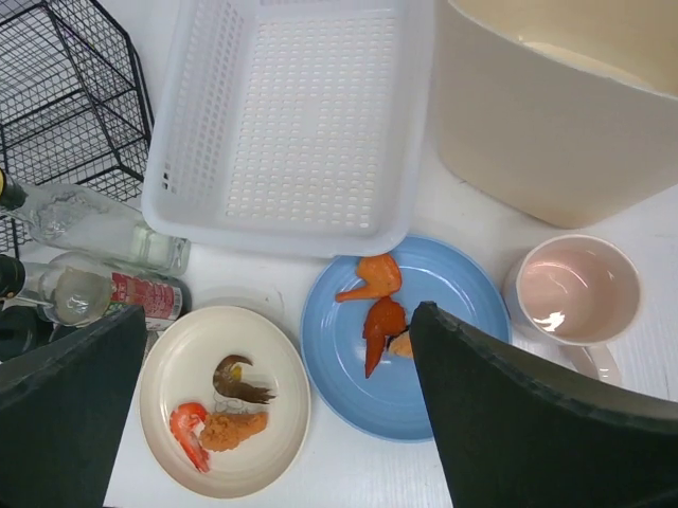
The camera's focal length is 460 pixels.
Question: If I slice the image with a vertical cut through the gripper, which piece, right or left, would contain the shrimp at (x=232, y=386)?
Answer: Left.

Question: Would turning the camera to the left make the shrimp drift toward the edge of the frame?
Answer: No.

